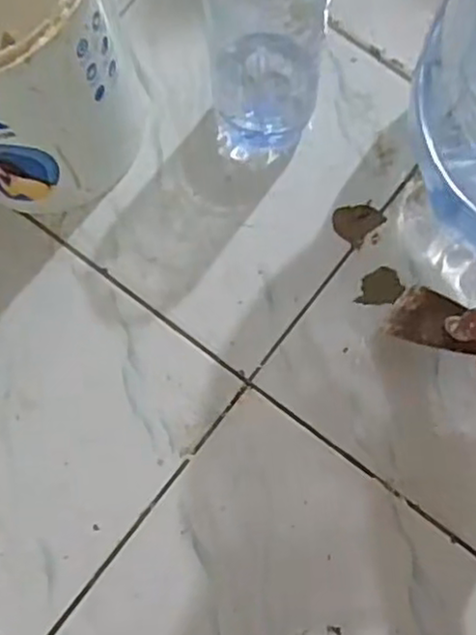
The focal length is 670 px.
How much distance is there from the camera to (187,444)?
55.9cm

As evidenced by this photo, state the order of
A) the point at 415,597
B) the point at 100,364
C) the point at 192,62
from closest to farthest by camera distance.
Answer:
the point at 415,597
the point at 100,364
the point at 192,62

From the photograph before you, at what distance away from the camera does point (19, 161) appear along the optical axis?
0.556 metres

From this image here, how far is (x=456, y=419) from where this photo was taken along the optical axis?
0.548 meters

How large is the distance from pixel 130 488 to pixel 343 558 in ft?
0.614

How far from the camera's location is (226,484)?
546mm

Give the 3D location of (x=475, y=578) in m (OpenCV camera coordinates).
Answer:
(0.194, 0.211, 0.511)

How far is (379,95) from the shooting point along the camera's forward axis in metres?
0.652

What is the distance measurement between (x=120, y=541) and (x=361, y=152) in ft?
1.308

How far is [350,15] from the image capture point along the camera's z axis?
0.694 meters

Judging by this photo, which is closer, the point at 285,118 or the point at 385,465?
the point at 385,465

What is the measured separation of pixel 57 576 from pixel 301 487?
0.219 meters

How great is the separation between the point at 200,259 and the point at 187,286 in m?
0.027

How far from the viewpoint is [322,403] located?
56.4 cm

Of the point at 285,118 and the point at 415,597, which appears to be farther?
the point at 285,118

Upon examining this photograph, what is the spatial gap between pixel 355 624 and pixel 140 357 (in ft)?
0.947

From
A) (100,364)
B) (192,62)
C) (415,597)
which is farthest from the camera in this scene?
(192,62)

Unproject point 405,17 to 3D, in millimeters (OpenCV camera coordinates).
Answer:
(151, -261, 682)

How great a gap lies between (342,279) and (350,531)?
0.217m

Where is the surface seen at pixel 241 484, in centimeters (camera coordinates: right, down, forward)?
(0.3, 14.1, 54.5)

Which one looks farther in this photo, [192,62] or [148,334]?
[192,62]

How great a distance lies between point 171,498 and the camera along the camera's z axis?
54.4 cm

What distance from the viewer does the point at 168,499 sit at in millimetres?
543
